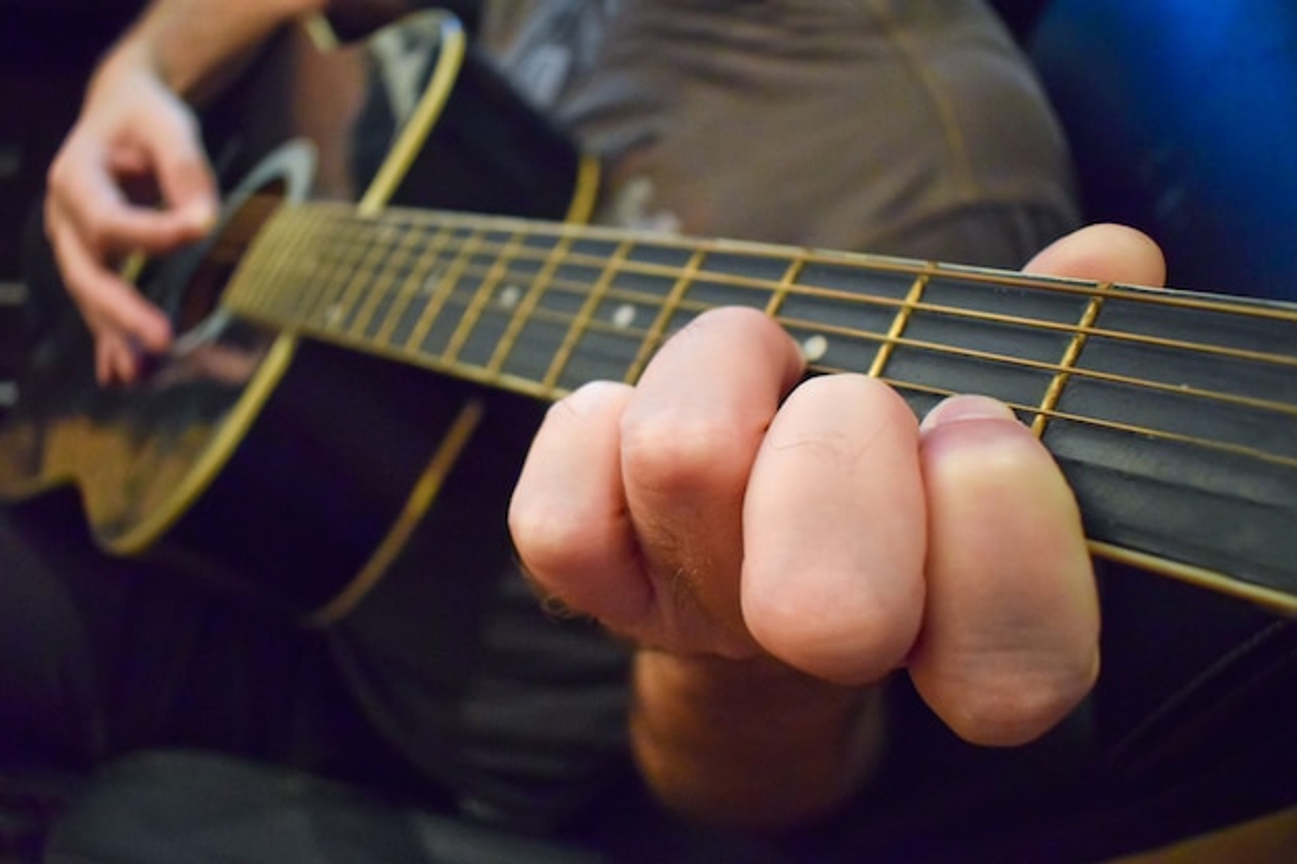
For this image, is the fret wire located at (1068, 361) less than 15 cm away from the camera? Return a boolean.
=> false
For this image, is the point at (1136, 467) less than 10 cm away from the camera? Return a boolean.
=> false
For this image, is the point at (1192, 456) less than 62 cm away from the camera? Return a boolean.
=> true
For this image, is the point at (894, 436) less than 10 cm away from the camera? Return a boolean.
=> false
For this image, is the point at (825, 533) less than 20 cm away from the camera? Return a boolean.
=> false
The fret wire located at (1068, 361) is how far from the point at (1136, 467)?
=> 1.0 in
